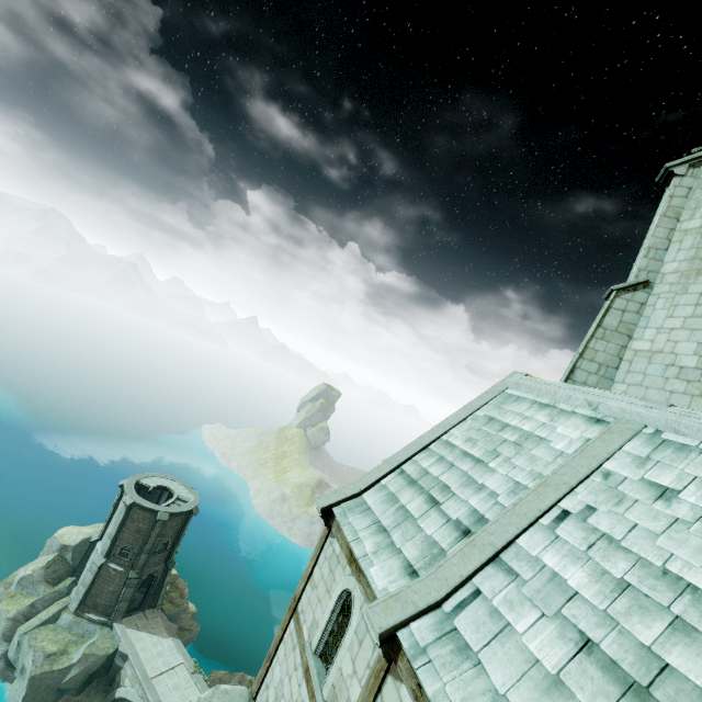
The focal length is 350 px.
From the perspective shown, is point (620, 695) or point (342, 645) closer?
point (620, 695)

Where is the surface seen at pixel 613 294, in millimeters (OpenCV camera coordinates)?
(8104, -1743, 10828)

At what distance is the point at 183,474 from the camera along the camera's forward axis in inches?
3063

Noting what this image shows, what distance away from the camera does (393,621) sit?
19.5ft

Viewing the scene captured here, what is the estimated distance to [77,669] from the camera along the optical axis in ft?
88.3

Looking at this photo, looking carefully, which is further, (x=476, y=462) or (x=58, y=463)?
(x=58, y=463)

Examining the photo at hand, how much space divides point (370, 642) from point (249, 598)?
59268 mm

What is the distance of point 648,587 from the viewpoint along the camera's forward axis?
502cm

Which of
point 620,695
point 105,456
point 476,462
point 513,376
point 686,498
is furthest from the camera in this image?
point 105,456

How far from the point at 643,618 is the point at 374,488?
6.07m

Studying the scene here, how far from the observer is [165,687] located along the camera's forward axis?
27062 millimetres

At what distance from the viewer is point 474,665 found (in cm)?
514

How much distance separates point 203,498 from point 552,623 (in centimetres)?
8027

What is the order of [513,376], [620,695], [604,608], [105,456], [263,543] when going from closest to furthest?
1. [620,695]
2. [604,608]
3. [513,376]
4. [263,543]
5. [105,456]

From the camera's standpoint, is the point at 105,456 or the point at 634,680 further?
the point at 105,456

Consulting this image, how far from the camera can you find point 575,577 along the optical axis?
18.2ft

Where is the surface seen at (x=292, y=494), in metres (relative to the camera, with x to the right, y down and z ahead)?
(-12.09, 29.49, 72.31)

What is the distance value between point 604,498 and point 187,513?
35946 millimetres

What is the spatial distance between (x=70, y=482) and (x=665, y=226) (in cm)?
8412

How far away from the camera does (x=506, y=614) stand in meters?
5.55

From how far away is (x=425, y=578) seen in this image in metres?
6.60

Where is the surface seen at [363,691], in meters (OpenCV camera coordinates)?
(0.23, 6.17, 6.36)

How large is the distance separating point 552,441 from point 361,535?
504 cm
